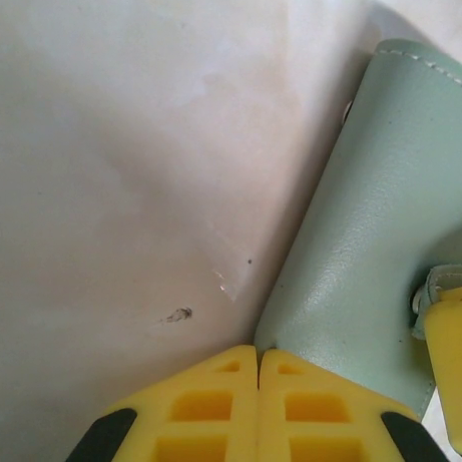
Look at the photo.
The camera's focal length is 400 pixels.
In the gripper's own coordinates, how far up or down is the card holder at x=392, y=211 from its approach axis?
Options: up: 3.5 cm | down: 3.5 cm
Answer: up: 3.5 cm
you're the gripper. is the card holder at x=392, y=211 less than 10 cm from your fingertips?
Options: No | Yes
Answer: Yes
